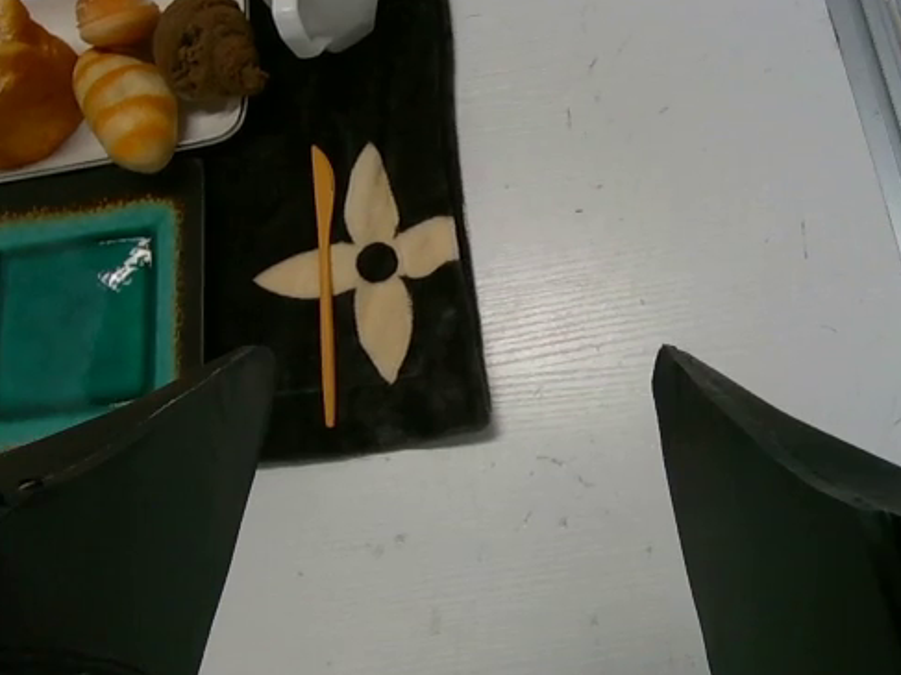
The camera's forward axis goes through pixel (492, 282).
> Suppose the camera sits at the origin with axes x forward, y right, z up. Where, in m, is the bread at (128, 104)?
(0.466, -0.236, 0.116)
